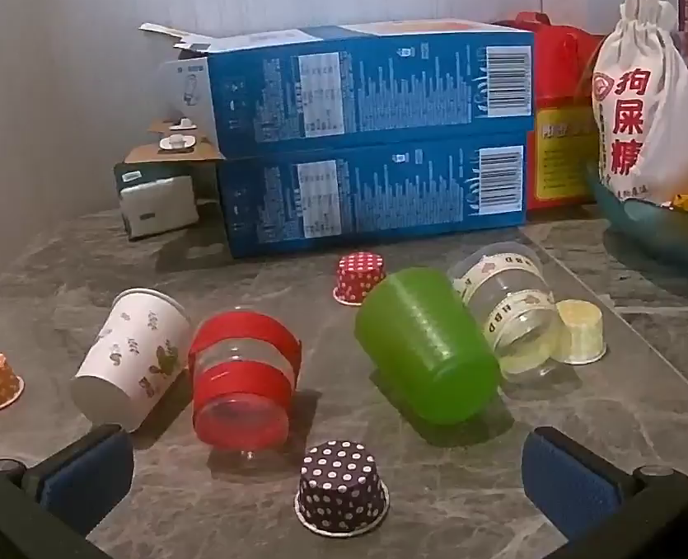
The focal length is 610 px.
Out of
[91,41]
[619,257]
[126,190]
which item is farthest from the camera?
[91,41]

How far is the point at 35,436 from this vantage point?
1.244 feet

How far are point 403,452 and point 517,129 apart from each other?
38.0cm

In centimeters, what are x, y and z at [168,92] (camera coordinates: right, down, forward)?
(-23.5, -25.2, 78.0)

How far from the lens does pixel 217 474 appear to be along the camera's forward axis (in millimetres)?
343

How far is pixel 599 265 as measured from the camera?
54.2 cm

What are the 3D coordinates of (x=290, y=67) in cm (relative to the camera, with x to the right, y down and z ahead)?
(-4.8, -19.3, 53.4)

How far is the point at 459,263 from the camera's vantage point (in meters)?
0.570

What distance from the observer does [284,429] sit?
1.140ft

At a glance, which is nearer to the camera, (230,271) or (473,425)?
(473,425)

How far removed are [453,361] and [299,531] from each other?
126 mm

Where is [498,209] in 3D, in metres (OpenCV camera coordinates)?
(0.163, -0.073, 0.630)

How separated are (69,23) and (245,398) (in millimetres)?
640

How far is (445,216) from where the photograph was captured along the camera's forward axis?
0.626m

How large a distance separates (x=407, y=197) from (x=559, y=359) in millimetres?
256

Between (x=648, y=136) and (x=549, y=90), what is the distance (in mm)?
159

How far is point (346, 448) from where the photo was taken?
1.032 ft

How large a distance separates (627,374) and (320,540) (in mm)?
239

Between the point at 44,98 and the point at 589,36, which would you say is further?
the point at 44,98

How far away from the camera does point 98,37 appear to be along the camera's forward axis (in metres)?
0.729

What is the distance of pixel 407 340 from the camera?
0.362 meters

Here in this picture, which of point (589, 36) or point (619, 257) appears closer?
point (619, 257)

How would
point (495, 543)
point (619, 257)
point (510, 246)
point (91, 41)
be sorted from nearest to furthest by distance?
point (495, 543)
point (619, 257)
point (510, 246)
point (91, 41)
